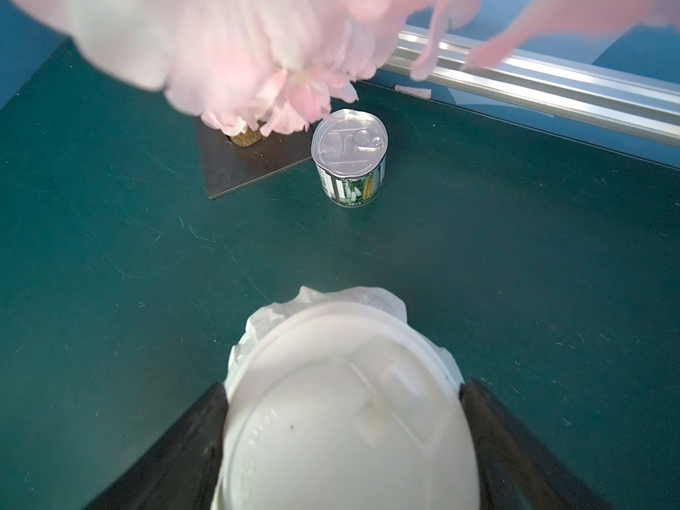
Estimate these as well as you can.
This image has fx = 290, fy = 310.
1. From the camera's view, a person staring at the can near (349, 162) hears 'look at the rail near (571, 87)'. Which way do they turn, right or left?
right
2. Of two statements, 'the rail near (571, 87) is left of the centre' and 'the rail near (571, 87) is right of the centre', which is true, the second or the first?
the second
